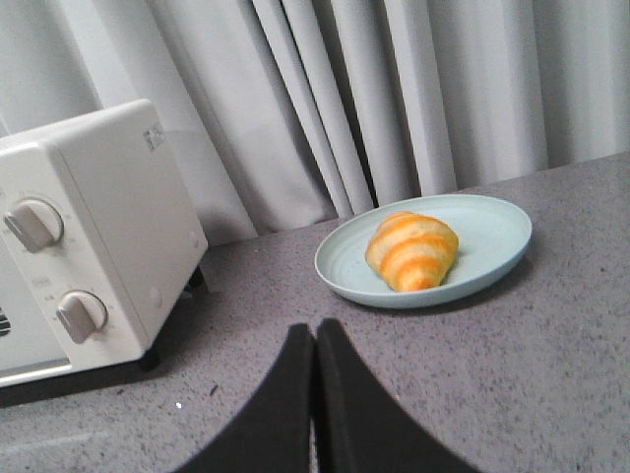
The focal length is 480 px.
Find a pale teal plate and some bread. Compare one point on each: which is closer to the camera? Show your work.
Pale teal plate: pixel (493, 229), depth ≈ 47.3 cm
Bread: pixel (411, 248), depth ≈ 41.4 cm
Depths: 41.4 < 47.3
Closer: bread
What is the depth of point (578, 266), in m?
0.393
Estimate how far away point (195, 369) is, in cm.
40.6
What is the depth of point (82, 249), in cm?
35.6
